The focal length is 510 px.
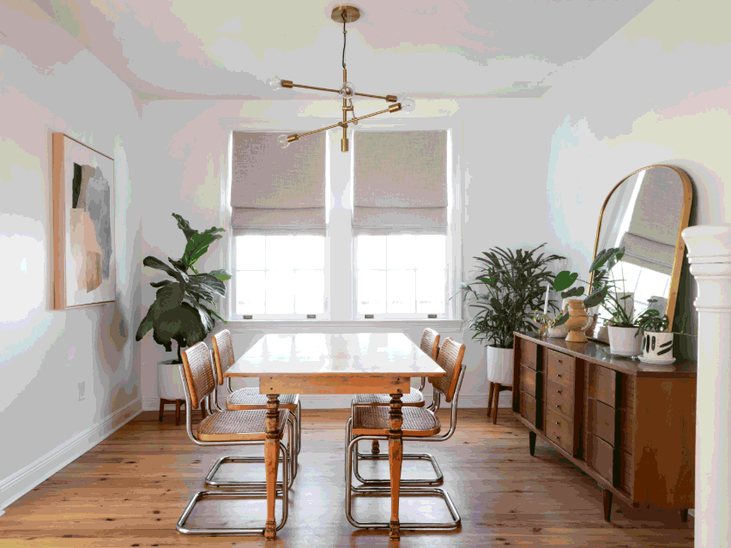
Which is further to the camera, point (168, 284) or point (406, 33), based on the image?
point (168, 284)

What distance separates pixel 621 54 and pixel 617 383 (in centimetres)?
246

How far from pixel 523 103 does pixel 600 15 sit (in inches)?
65.6

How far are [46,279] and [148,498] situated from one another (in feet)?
5.14

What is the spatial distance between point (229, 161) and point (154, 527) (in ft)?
11.4

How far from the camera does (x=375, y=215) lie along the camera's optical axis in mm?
5127

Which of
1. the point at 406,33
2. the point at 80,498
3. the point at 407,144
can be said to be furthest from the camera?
the point at 407,144

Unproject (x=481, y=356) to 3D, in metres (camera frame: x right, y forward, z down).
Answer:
(1.16, 5.13, 0.82)

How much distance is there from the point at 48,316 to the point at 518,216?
417cm

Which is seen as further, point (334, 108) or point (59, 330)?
point (334, 108)

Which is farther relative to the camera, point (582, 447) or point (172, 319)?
point (172, 319)

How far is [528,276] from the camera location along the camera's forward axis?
15.2 feet

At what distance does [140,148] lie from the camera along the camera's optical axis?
492 centimetres

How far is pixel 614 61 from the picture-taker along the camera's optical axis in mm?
3793

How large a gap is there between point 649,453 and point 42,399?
11.5 ft

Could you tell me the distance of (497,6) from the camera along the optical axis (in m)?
3.35

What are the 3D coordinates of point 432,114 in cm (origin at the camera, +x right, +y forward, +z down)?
(67, 511, -160)

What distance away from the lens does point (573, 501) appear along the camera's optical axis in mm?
3025

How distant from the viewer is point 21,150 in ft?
9.83

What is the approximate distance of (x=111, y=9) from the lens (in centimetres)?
331

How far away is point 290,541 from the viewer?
98.1 inches

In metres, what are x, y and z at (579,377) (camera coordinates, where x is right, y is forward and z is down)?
(1.26, 3.03, 0.61)

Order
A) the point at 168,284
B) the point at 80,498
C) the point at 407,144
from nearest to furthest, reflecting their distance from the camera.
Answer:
the point at 80,498, the point at 168,284, the point at 407,144
